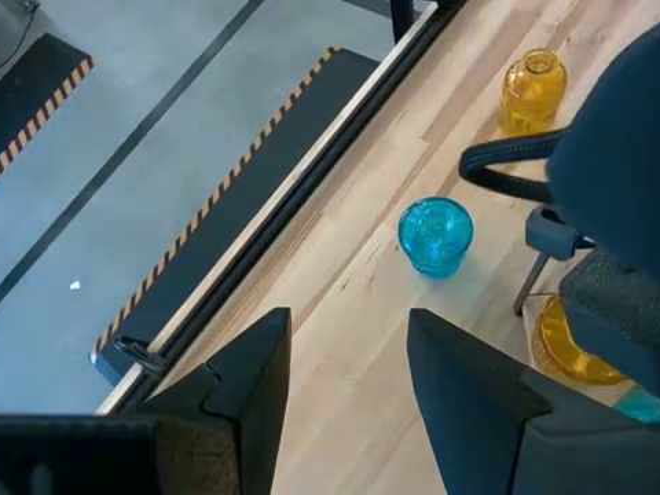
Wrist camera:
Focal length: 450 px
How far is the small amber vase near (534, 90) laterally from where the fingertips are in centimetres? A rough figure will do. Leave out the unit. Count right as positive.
21
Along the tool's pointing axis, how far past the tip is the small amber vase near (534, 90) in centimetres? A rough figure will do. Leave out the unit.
38
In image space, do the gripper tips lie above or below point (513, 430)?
above
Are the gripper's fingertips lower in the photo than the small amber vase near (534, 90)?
yes
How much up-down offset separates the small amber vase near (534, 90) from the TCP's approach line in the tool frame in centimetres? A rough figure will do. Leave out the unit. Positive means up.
6
